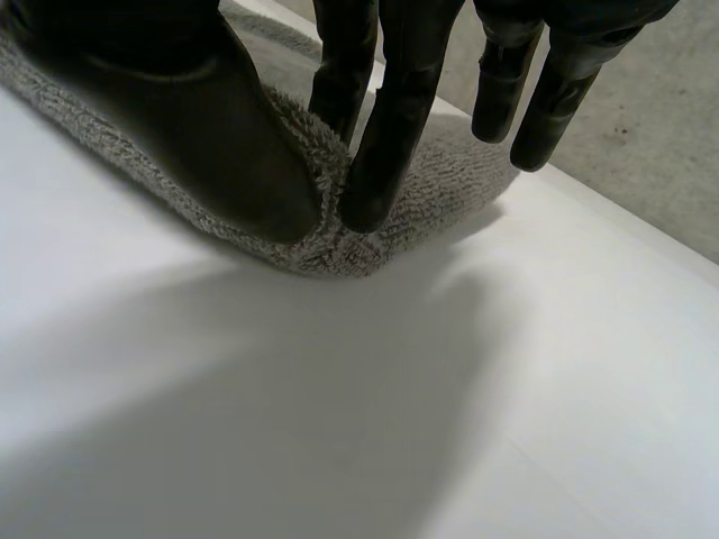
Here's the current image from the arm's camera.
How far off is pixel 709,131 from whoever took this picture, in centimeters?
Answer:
50.0 centimeters.
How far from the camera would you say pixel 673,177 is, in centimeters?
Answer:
52.8 centimeters.
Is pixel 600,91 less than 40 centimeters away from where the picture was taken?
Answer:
No.
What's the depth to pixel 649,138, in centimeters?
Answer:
53.4 centimeters.
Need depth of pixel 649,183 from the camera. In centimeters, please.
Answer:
54.4 centimeters.
